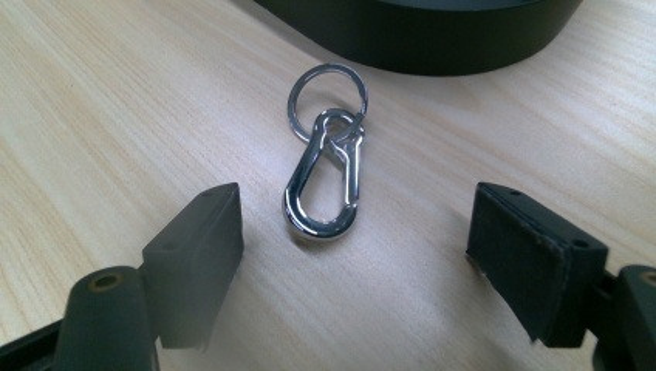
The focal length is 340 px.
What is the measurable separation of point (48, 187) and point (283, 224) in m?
0.08

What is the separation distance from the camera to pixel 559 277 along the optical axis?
6.2cm

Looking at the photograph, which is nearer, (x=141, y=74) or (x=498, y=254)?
(x=498, y=254)

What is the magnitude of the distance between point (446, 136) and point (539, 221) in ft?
0.20

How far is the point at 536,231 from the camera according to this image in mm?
67

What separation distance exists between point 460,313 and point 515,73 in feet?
0.33

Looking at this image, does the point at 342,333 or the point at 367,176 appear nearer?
the point at 342,333

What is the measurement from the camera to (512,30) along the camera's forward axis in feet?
0.40

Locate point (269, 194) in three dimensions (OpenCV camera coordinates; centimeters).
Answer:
(-1.9, 0.3, 11.4)

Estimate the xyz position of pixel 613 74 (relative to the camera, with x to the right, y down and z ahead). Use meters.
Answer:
(0.118, -0.046, 0.138)

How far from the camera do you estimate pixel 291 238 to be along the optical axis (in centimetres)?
10.7

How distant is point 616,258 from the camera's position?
10.4 cm

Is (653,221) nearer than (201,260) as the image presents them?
No

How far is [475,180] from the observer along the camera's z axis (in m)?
0.12

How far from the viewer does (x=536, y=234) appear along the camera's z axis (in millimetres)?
67

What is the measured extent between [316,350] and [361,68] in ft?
0.35

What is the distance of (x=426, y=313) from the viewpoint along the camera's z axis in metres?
0.10
